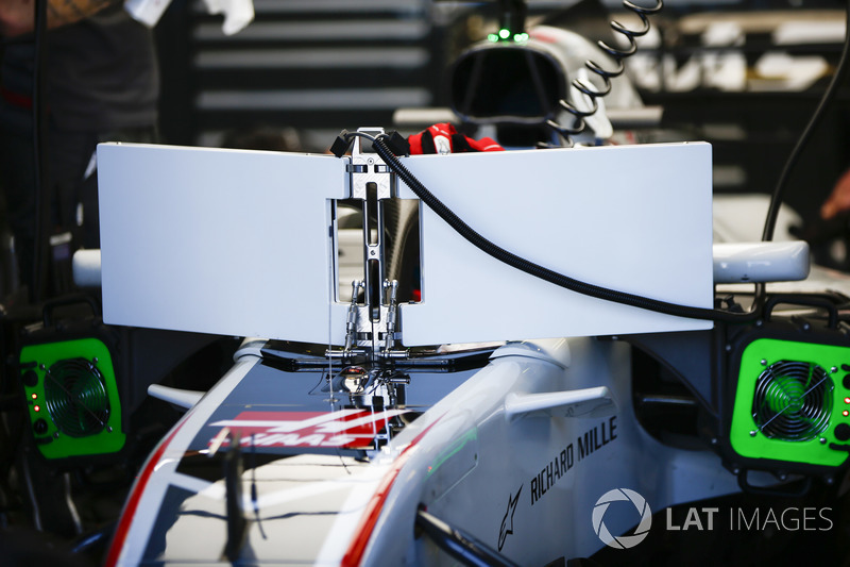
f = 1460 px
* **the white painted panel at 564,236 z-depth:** 113.4 in
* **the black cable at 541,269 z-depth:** 112.0 in
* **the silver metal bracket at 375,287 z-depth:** 113.9 in
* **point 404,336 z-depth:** 114.1 in
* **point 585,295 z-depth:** 113.8 in
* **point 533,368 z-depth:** 114.5 in
